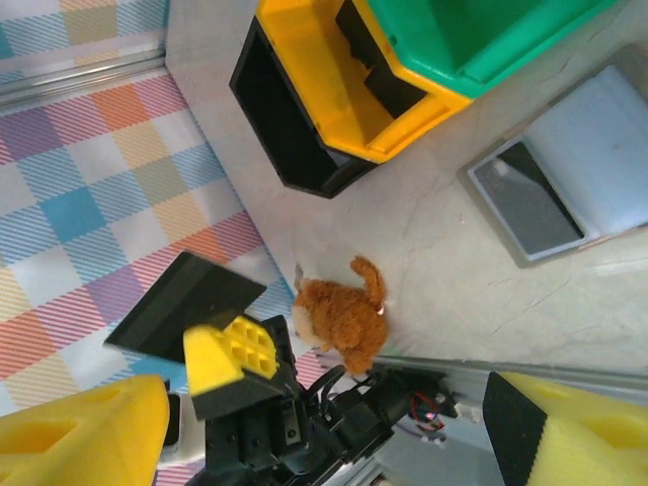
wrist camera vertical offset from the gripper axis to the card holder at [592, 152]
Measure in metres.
0.013 meters up
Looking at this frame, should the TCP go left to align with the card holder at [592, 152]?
Nope
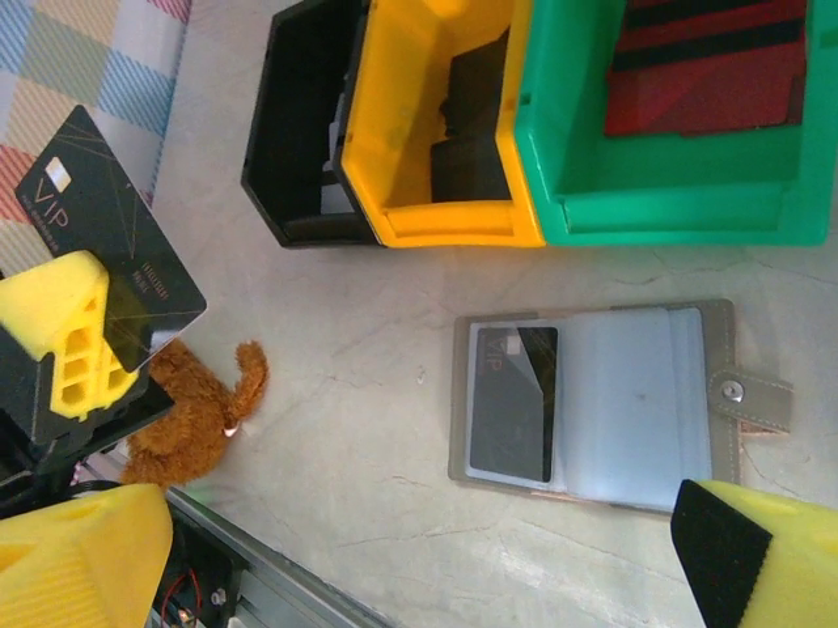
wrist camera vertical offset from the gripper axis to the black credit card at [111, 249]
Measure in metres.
0.012 meters up
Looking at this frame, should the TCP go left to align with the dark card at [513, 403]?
Nope
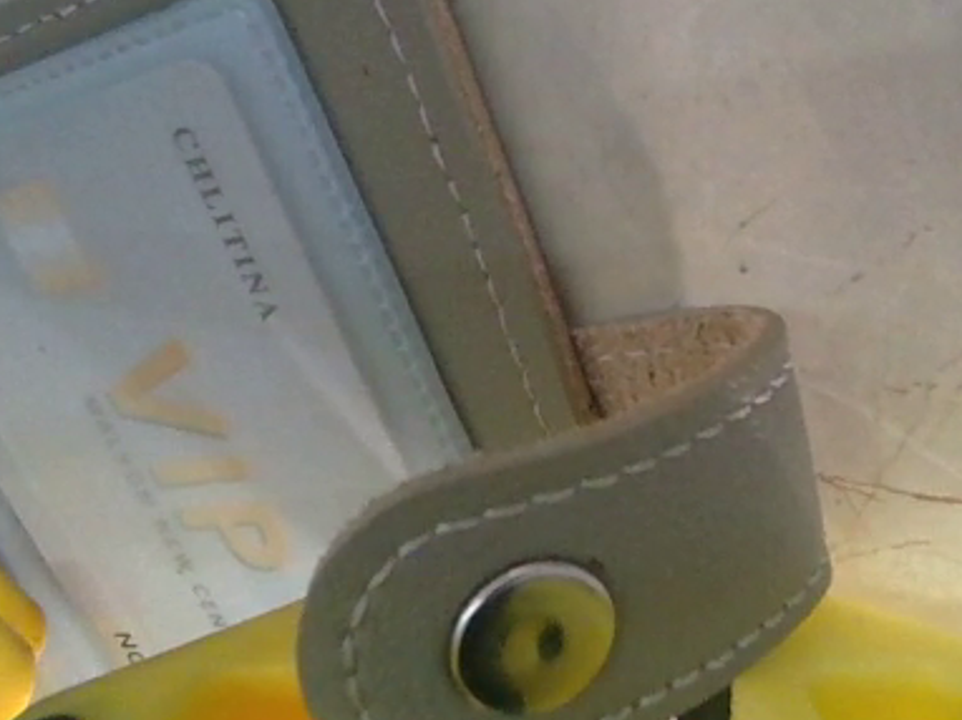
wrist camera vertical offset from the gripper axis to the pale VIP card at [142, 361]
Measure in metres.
0.021 meters up
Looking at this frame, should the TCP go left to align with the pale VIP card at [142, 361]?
Yep
